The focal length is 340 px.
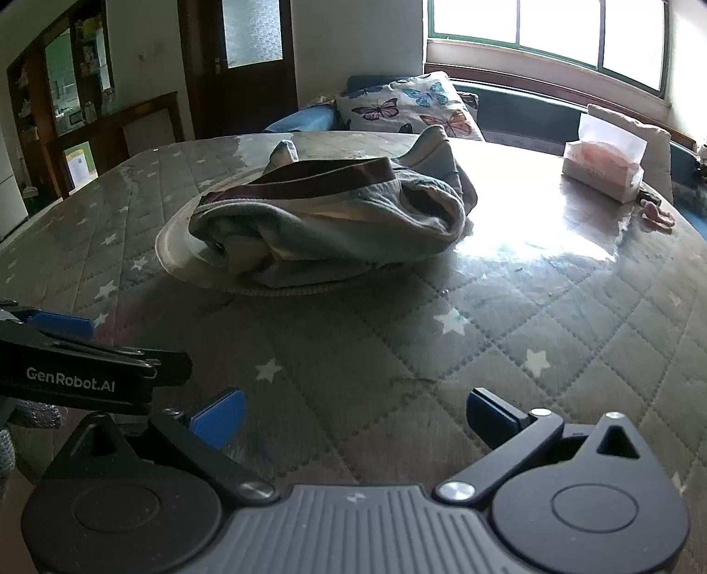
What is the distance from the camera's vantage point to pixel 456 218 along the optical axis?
0.20 m

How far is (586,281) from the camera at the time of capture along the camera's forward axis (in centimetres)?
23.9

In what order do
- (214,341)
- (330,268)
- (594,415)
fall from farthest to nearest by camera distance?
(330,268)
(214,341)
(594,415)

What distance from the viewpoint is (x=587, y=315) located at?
207 mm

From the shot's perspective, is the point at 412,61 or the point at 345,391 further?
the point at 412,61

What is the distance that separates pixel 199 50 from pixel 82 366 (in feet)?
8.81

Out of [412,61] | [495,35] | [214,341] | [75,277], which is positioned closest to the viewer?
[214,341]

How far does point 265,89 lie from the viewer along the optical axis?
2006 millimetres

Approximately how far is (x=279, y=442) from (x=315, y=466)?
2.2 cm

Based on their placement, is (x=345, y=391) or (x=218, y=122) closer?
(x=345, y=391)

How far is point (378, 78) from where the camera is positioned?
1673mm

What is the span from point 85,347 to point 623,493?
0.534 ft

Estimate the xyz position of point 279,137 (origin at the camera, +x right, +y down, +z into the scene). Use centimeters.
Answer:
(-14.8, -30.2, 63.0)

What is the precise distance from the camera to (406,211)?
22.5 cm

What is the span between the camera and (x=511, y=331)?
20.0 centimetres

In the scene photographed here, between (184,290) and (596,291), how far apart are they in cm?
33.1

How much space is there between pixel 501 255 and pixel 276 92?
224.6 cm

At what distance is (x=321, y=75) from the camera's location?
177.8cm

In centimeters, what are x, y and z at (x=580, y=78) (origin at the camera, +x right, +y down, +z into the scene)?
(160.9, -153.9, 170.9)

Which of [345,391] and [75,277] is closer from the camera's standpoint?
[345,391]

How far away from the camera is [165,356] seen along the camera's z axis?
0.494ft

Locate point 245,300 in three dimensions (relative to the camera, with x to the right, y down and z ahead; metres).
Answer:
(-0.076, 0.009, 0.234)

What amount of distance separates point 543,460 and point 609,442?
20 mm
